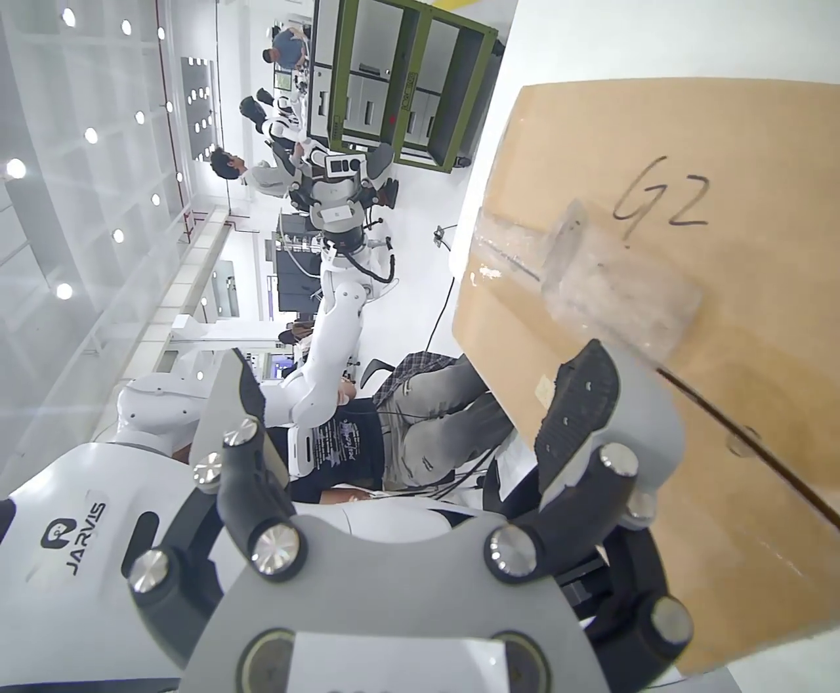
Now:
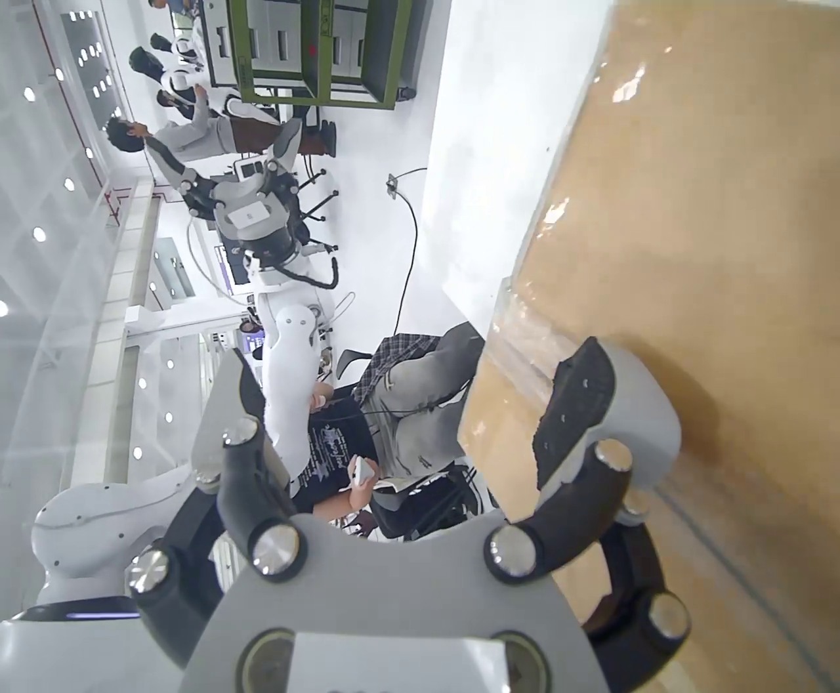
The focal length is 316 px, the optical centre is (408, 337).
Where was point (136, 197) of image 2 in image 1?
[211, 221]
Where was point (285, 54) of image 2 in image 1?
[369, 119]
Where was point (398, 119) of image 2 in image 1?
[452, 182]
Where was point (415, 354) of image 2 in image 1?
[433, 368]
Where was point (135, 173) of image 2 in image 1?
[215, 201]
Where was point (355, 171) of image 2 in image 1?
[408, 222]
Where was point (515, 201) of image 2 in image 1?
hidden
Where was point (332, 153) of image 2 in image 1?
[391, 205]
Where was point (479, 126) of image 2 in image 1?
hidden
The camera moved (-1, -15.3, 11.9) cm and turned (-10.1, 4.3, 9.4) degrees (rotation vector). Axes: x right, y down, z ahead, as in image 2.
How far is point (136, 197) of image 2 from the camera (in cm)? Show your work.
In image 1: (211, 221)
Lens distortion: too large to triangulate
Estimated depth: about 505.3 cm
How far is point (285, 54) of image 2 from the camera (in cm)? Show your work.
In image 1: (369, 119)
Lens distortion: too large to triangulate
Estimated depth: about 125.8 cm
